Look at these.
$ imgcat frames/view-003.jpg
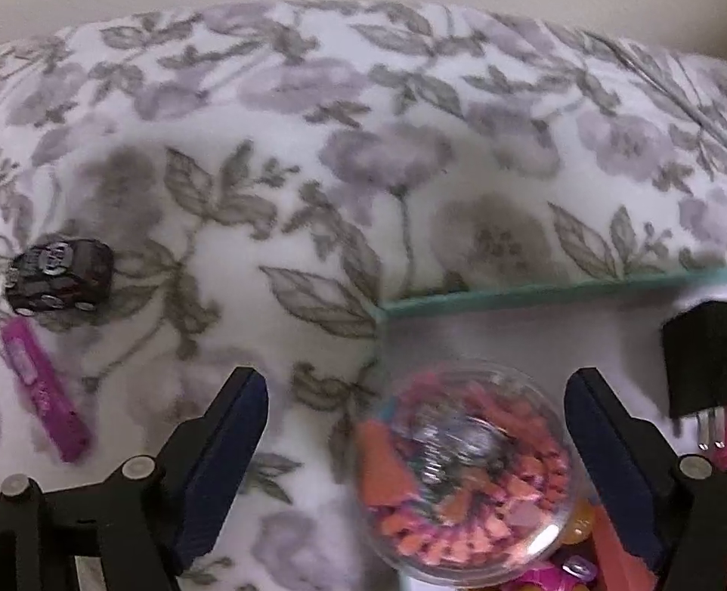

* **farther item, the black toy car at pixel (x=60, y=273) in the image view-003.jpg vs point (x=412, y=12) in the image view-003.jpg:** point (x=412, y=12) in the image view-003.jpg
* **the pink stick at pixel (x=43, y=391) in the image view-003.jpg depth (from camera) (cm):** 18
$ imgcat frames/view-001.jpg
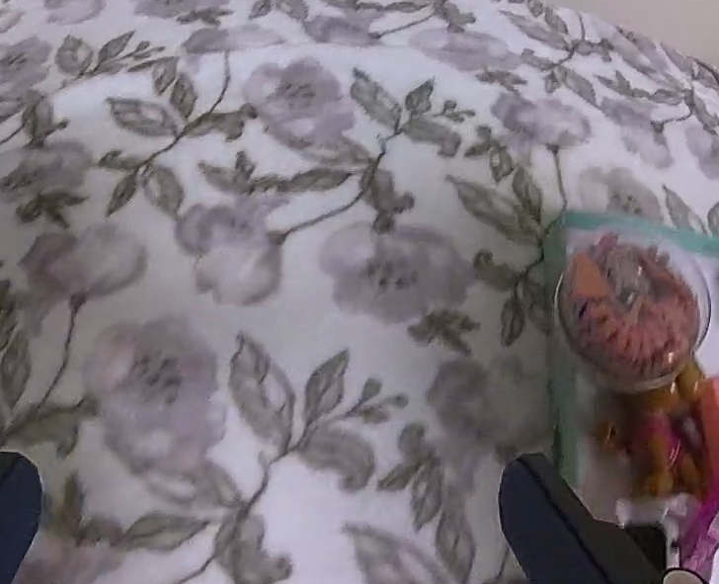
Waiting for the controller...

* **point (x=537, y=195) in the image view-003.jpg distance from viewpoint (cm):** 24
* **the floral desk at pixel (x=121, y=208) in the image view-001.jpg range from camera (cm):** 31
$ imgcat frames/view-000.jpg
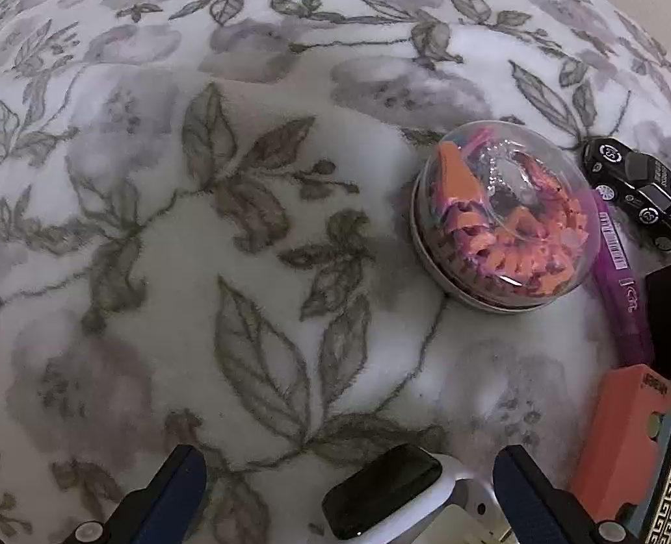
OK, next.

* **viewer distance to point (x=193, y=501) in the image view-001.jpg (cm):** 24
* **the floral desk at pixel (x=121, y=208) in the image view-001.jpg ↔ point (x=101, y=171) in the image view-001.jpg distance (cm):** 3
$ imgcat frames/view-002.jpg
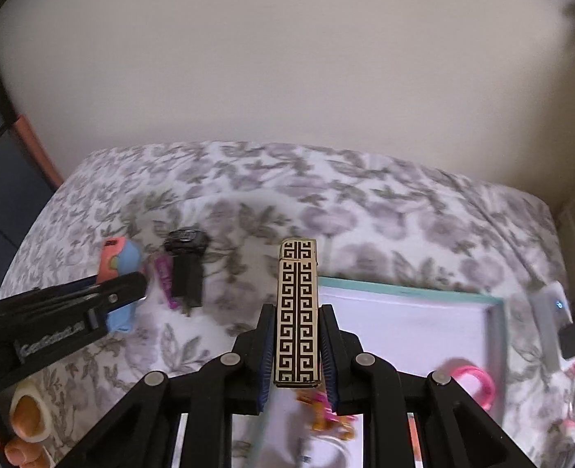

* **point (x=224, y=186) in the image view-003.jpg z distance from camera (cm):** 24
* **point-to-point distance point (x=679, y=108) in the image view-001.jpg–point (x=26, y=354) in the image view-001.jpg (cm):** 47
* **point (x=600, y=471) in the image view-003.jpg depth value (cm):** 9
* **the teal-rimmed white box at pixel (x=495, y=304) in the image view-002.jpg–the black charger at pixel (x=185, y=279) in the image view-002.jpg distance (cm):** 35
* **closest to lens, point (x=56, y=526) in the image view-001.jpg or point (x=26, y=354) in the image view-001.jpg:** point (x=56, y=526) in the image view-001.jpg
